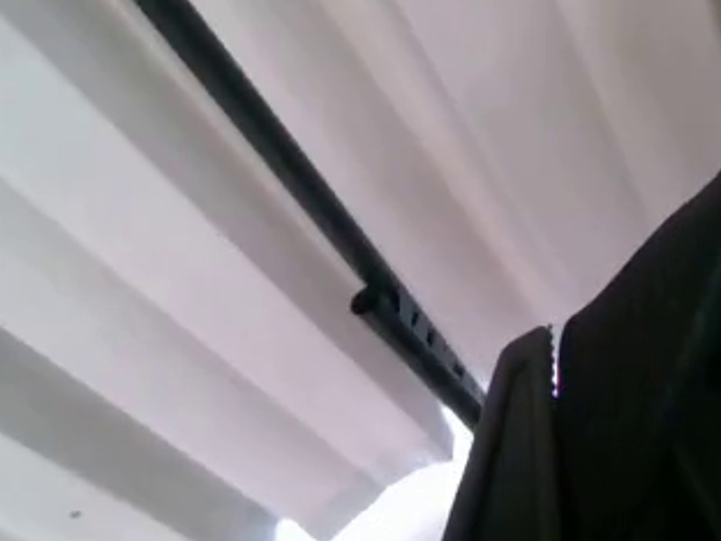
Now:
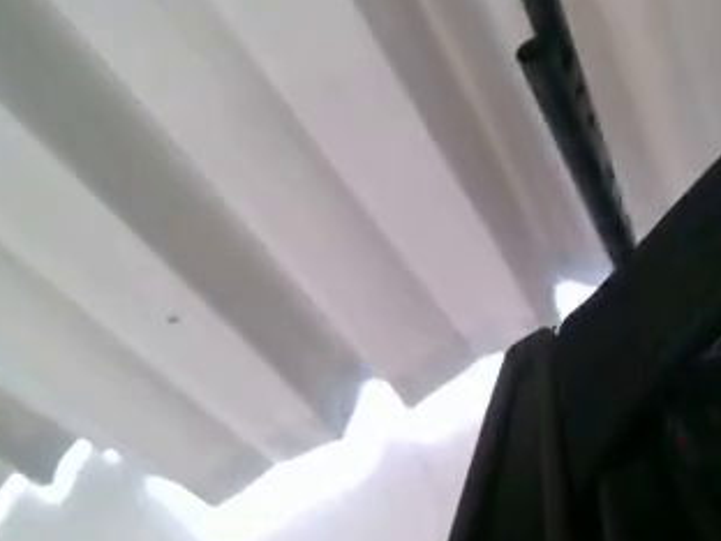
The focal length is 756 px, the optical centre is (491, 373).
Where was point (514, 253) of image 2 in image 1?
[401, 383]
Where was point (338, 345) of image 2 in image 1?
[242, 501]
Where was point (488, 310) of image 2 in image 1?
[384, 442]
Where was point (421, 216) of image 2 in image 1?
[305, 369]
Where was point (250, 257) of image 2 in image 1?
[143, 436]
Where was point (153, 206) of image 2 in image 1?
[37, 411]
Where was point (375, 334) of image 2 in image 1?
[281, 481]
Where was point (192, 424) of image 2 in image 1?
out of view
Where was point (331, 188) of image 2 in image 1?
[213, 362]
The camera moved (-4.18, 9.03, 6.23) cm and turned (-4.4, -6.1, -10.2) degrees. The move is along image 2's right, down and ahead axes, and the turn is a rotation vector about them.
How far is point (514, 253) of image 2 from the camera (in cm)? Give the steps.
In image 1: (401, 383)
Lens distortion: small
Corrected for the turn = (401, 383) rotated by (4.4, 6.1, 10.2) degrees = (486, 316)
Disparity in y = 316 - 253 = 63 px
Pixels from centre = 316 - 373 = -57 px
Depth = (focal length * move down - pixels from centre * move ahead) / disparity = (756 * 9.03 - (-57) * 6.23) / 63 = (6826.68 - (-355.11)) / 63 = 7181.79 / 63 = 114.0 cm
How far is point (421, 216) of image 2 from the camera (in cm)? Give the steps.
In image 1: (305, 369)
Lens distortion: small
Corrected for the turn = (305, 369) rotated by (4.4, 6.1, 10.2) degrees = (396, 286)
Disparity in y = 286 - 216 = 70 px
Pixels from centre = 286 - 373 = -87 px
Depth = (focal length * move down - pixels from centre * move ahead) / disparity = (756 * 9.03 - (-87) * 6.23) / 70 = (6826.68 - (-542.01)) / 70 = 7368.69 / 70 = 105.3 cm
